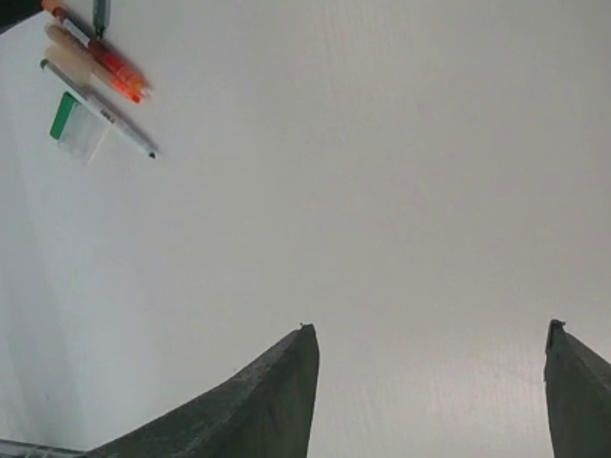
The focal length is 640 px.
Q1. How far does point <406, 291> lie from the point of view of this shot?
A1. Roughly 36 centimeters from the viewpoint.

Q2. Along the viewing direction, how far away is point <304, 292>?
A2. Point <304, 292> sits about 41 centimeters away.

Q3. depth of point <315, 115>
A3. Depth: 38 centimeters.

Q4. How far does point <293, 9> sit from point <563, 11>?
A4. roughly 16 centimeters

Q5. Range to point <293, 9>?
A5. Point <293, 9> sits about 38 centimeters away.

Q6. Point <357, 216> — depth?
A6. 37 centimeters or so.

Q7. Point <501, 223> — depth?
A7. Maybe 31 centimeters.

Q8. How far off is point <563, 11> from whoever took this picture?
A8. Point <563, 11> sits about 28 centimeters away.

